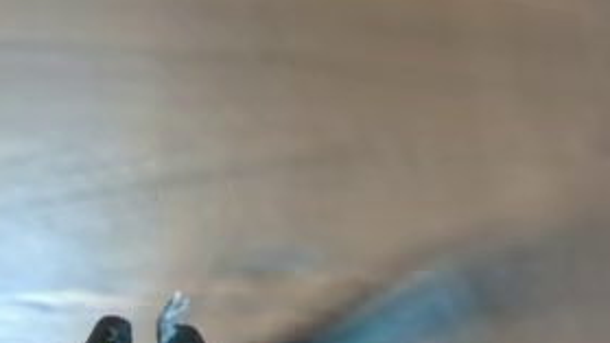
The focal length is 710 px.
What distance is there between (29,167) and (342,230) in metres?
0.30

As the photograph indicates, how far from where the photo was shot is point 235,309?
618 millimetres

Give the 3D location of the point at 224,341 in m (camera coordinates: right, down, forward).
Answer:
(-0.069, 0.141, 0.605)

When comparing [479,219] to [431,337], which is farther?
[479,219]

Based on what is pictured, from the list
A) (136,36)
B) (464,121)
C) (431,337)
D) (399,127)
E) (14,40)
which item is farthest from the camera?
(464,121)

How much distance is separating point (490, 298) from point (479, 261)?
38 millimetres

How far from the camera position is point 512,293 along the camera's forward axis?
2.639ft

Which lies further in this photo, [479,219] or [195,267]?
[479,219]

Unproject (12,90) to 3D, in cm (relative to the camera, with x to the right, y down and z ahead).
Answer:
(-24.1, -6.6, 55.3)

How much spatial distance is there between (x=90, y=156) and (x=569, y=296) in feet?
1.80

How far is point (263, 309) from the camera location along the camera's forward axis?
63.3cm

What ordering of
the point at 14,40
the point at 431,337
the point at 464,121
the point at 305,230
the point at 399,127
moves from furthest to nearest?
1. the point at 464,121
2. the point at 399,127
3. the point at 431,337
4. the point at 305,230
5. the point at 14,40

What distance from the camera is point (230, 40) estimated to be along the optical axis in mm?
691

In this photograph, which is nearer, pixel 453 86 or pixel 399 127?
pixel 399 127

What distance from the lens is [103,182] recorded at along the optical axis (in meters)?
0.58

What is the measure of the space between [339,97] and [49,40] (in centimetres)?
30.5

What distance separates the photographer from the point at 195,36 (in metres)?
0.67

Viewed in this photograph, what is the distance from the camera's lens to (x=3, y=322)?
0.51 metres

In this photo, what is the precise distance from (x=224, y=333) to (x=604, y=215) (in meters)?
0.53

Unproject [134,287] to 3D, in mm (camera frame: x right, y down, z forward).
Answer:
(-138, 94, 571)

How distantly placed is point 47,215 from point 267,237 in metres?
0.20

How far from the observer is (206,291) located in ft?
1.99

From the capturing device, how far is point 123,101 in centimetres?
60.8
